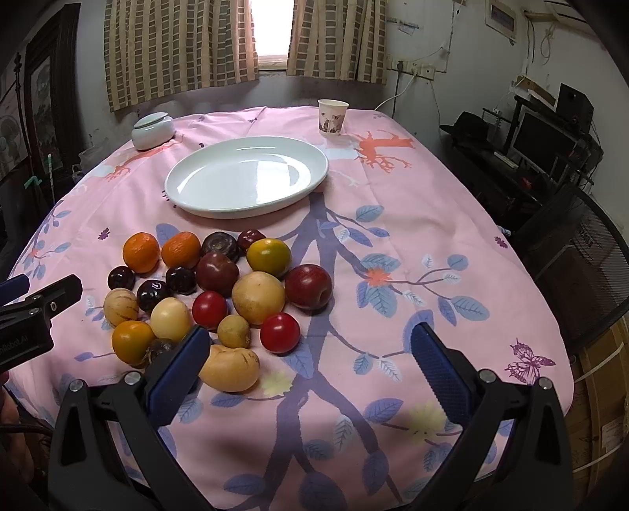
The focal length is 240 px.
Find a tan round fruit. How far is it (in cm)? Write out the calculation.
Pixel: (258, 298)
Endpoints: (236, 310), (280, 282)
Apparent size = sqrt((280 - 236)^2 + (310 - 282)^2) = 52 px
Actual size ≈ 4.4 cm
Distance from the camera = focal length * actual size / apparent size = 240 * 4.4 / 52 = 20.3 cm
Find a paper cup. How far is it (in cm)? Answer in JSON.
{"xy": [333, 111], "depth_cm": 47.9}
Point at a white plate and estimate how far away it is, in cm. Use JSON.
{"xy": [250, 176], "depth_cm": 36.7}
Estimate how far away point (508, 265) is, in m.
0.24
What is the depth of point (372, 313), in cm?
20.6
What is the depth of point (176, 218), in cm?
29.5
